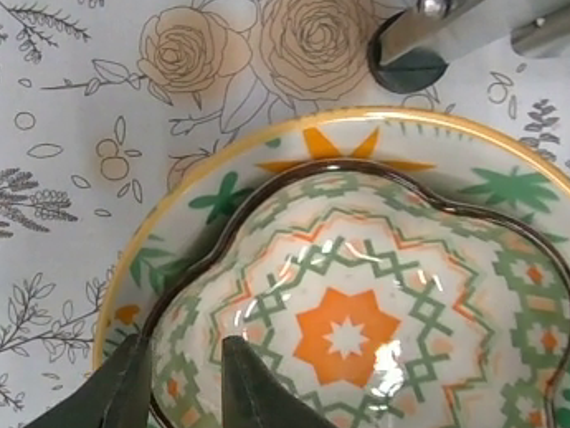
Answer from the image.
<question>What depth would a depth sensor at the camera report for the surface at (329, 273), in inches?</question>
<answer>6.9 in</answer>
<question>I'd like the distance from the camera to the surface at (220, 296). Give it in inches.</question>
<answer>6.5 in</answer>
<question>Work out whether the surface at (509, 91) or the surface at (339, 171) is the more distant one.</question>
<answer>The surface at (509, 91)</answer>
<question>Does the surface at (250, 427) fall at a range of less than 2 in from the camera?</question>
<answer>No</answer>
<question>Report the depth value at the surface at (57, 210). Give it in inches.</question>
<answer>8.0 in</answer>
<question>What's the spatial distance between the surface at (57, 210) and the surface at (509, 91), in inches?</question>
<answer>5.8 in</answer>
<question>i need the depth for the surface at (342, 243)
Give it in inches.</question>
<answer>6.8 in</answer>
